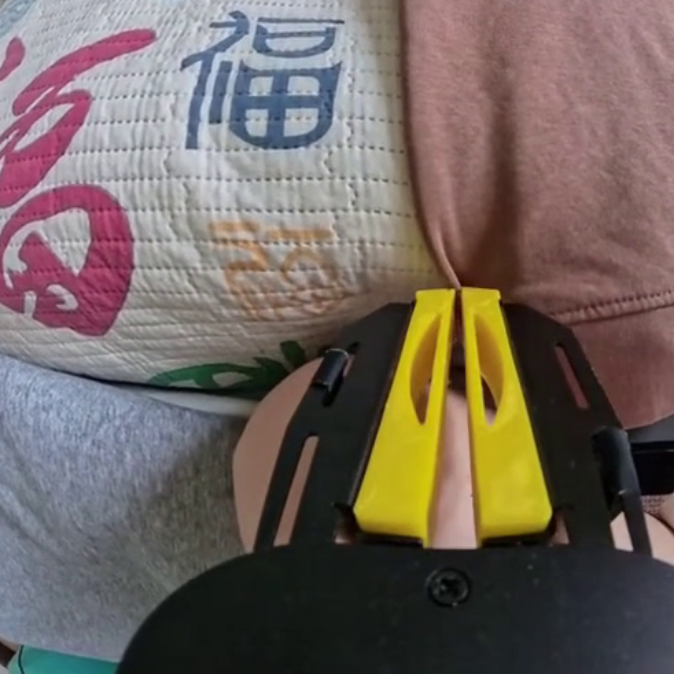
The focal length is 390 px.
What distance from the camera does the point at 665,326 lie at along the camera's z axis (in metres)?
0.159

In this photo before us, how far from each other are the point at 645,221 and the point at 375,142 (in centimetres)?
16.2

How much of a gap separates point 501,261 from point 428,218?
0.145ft

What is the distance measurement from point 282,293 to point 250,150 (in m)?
0.083

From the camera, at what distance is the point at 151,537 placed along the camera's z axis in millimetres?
252

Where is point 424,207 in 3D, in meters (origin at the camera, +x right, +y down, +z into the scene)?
(0.044, -0.067, 0.188)

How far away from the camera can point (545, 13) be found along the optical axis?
6.80 inches

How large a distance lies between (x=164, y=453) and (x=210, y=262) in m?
0.149

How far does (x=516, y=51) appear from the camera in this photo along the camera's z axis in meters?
0.175

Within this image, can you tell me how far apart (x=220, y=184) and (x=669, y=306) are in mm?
260

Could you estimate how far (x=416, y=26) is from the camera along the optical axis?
180 millimetres

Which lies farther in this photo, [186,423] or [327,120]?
[186,423]

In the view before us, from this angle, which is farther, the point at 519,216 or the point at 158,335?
the point at 158,335

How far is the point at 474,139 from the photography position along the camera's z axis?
17.9 centimetres

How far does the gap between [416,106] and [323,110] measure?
5.2 cm

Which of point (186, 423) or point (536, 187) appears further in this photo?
point (186, 423)

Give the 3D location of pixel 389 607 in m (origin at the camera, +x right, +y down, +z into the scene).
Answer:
(0.005, 0.040, 0.049)

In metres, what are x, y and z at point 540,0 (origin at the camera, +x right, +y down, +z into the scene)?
(0.124, -0.234, 0.173)

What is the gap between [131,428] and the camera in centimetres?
27.4

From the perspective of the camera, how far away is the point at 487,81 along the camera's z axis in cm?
17.7

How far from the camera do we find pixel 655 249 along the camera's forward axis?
16.0 centimetres
